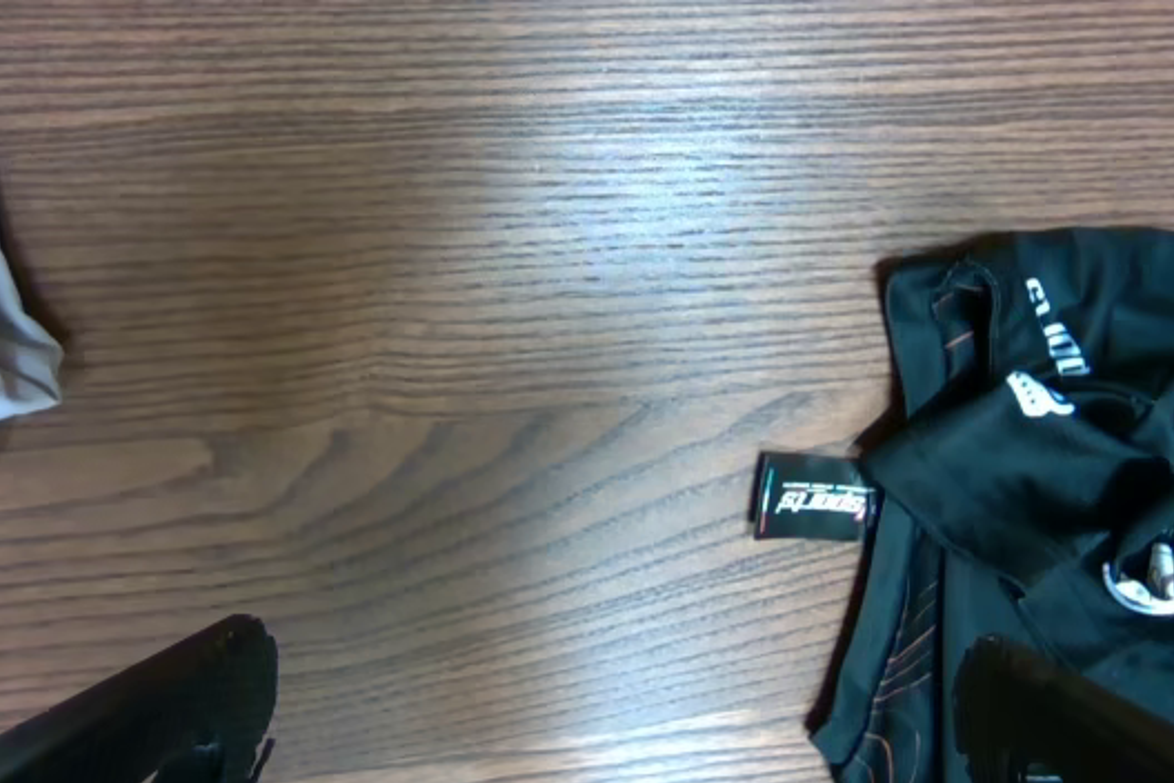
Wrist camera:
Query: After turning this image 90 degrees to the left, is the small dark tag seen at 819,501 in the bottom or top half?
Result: top
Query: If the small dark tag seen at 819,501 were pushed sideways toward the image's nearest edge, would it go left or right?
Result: right
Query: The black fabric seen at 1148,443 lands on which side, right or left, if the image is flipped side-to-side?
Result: left
